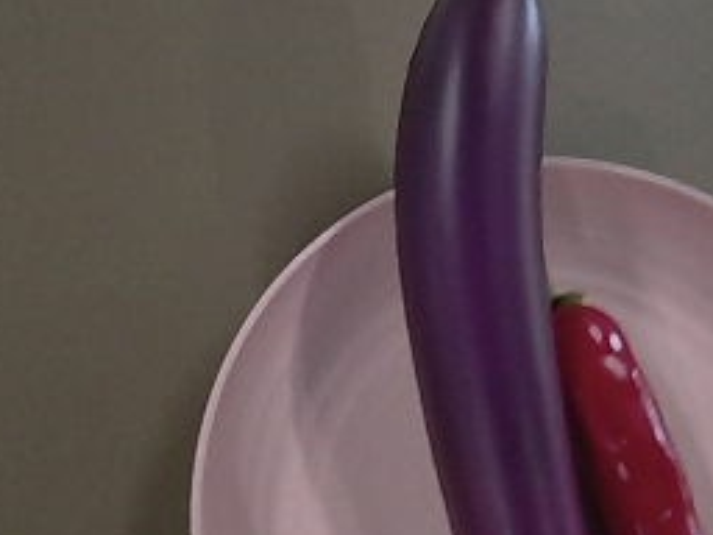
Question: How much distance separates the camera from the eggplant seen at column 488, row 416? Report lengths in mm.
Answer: about 339 millimeters

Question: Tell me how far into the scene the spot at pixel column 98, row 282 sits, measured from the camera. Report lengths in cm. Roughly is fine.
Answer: about 39 centimeters

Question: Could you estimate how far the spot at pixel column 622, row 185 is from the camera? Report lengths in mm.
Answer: about 415 millimeters

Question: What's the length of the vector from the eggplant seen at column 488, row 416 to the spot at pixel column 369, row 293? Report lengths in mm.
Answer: about 66 millimeters

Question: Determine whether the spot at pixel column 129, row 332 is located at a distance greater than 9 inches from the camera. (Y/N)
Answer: Y

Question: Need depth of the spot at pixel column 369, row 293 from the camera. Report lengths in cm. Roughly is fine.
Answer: about 39 centimeters

